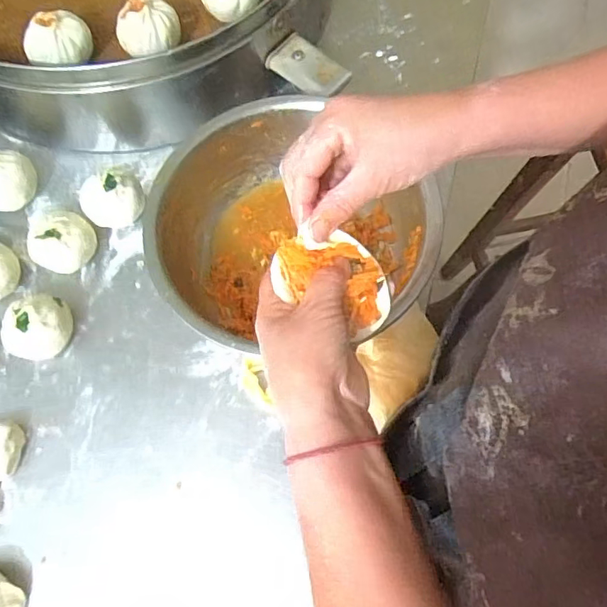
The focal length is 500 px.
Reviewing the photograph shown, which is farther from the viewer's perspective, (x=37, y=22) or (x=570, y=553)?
(x=37, y=22)

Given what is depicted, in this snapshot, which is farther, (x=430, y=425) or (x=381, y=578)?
(x=430, y=425)

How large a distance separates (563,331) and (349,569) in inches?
5.90

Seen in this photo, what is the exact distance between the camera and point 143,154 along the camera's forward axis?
0.55m

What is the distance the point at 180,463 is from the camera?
458mm

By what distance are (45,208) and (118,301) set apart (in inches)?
5.24

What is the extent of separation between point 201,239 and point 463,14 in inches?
17.00

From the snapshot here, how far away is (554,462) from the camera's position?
0.17 m

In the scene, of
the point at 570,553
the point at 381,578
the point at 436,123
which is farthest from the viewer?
the point at 436,123

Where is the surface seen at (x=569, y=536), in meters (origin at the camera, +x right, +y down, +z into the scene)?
(0.083, 0.072, 0.156)

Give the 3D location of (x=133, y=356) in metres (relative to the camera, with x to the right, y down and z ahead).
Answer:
(-0.163, 0.051, 0.480)

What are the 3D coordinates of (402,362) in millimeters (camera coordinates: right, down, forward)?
(86, 51, 433)

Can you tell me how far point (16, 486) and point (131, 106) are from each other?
1.207 ft

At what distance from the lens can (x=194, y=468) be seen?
0.46 metres

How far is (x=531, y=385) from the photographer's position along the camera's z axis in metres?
0.20

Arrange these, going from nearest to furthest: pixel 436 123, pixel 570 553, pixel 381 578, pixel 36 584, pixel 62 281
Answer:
pixel 570 553 → pixel 381 578 → pixel 436 123 → pixel 36 584 → pixel 62 281

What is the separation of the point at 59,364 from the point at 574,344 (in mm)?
445

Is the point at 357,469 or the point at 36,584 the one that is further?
the point at 36,584

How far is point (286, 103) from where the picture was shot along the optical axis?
1.530ft

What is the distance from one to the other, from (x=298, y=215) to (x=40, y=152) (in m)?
0.38

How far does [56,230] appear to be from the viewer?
0.47 metres

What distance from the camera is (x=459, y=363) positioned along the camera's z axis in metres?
0.32

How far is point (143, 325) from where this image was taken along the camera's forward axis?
488 millimetres
